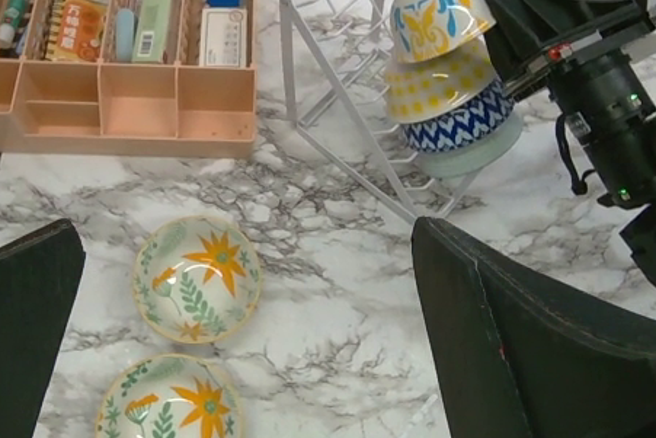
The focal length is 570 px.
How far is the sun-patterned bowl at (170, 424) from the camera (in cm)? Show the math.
Physical size ≈ 12.1 cm
Edges: (96, 427), (240, 427)
Size in pixels = 240 - 96 = 144 px
Distance = focal length × physical size / size in pixels = 570 × 12.1 / 144 = 47.9 cm
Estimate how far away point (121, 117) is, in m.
0.634
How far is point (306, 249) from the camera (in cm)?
60.9
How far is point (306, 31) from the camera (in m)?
0.522
